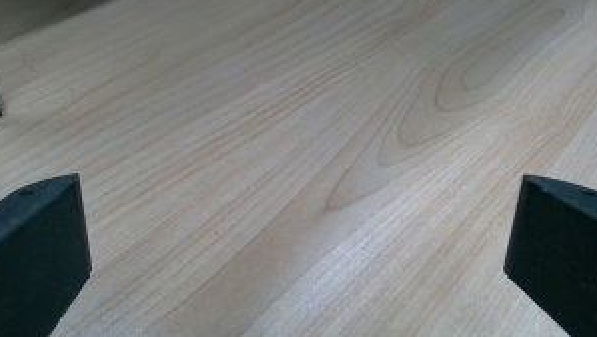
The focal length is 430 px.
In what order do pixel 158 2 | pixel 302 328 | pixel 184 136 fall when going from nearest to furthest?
pixel 302 328 → pixel 184 136 → pixel 158 2

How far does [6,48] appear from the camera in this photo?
206 mm

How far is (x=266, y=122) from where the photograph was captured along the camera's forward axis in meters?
0.177

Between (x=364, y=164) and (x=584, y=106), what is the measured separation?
102mm

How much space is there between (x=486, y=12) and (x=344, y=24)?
0.080 meters

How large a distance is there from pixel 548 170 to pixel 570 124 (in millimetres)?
32

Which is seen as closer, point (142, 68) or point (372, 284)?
point (372, 284)

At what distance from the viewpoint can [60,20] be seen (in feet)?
0.746

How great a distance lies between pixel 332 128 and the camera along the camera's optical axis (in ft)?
0.578

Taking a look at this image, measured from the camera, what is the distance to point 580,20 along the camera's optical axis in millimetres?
245

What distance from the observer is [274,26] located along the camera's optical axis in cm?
22.9

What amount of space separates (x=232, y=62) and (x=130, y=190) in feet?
0.281

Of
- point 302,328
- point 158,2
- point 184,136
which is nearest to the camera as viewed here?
point 302,328

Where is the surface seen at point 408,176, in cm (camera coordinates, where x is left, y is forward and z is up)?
(-3.9, 16.1, -0.3)

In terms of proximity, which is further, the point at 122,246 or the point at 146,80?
the point at 146,80

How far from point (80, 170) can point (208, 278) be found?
0.223 ft

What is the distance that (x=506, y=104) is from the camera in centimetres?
19.2

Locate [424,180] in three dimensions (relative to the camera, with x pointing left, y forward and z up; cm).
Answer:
(-4.4, 16.0, -0.4)

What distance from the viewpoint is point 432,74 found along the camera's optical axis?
205mm

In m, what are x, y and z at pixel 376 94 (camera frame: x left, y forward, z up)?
(-0.033, 0.193, 0.032)

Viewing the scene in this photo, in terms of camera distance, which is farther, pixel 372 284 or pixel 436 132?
pixel 436 132

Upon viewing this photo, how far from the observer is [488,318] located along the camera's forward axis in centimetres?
12.6

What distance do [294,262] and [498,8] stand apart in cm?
20.0
